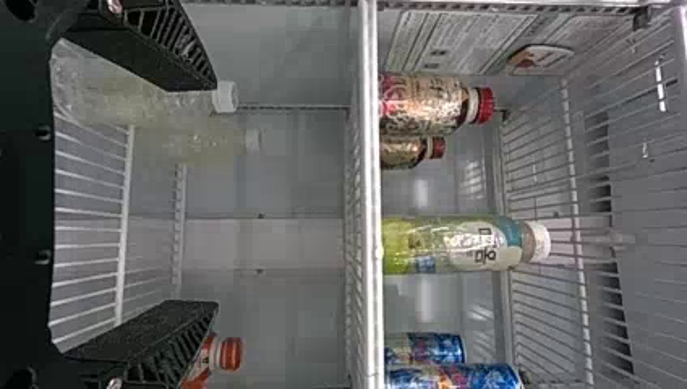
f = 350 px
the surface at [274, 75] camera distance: 48.6 cm
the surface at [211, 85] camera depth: 17.6 cm
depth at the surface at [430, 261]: 32.7 cm
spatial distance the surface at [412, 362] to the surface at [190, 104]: 38.2 cm
